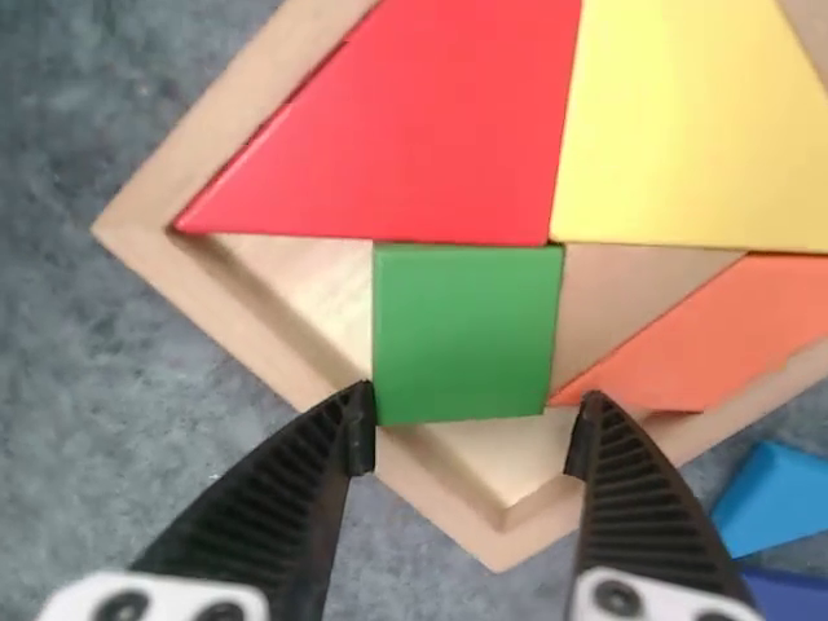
<question>Would a person facing the camera need to reach to their left to get the yellow triangle near (699, 128)?</question>
<answer>Yes</answer>
<question>Measuring sideways from the square wooden tray near (196, 278), which edge of the frame, left or right, could a ruler reach in the shortest distance?</question>
<answer>Left</answer>
<question>Which direction, right or left as seen in the image, should the red triangle near (427, 128) be nudged to get it closer to the yellow triangle near (699, 128)?</question>
<answer>Right</answer>
<question>Once the picture is rotated 180 degrees, which would have the larger top-origin y pixel value, the green square near (467, 331) or the yellow triangle near (699, 128)?</question>
<answer>The yellow triangle</answer>
